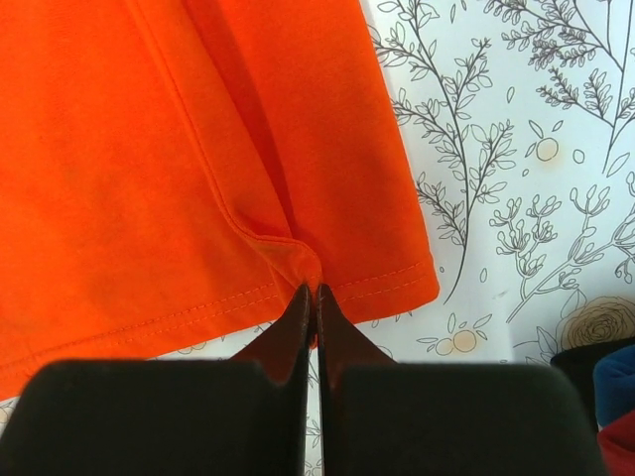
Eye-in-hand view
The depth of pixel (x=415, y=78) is 14.8 cm.
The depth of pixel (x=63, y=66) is 14.3 cm.
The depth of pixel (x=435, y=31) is 14.2 cm.
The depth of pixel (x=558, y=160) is 15.8 cm.
